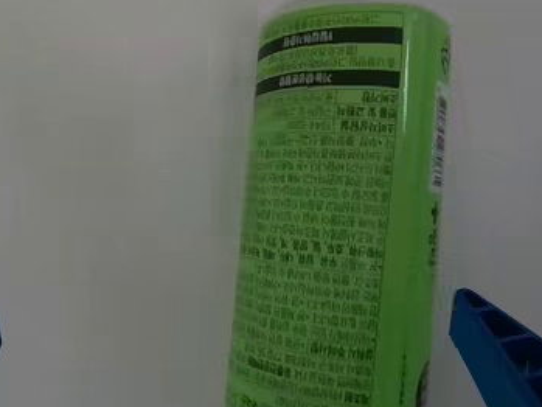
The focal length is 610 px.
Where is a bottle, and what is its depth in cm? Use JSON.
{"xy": [326, 393], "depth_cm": 16.8}
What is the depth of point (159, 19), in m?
0.24
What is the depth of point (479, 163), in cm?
22.4
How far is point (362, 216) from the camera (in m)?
0.17
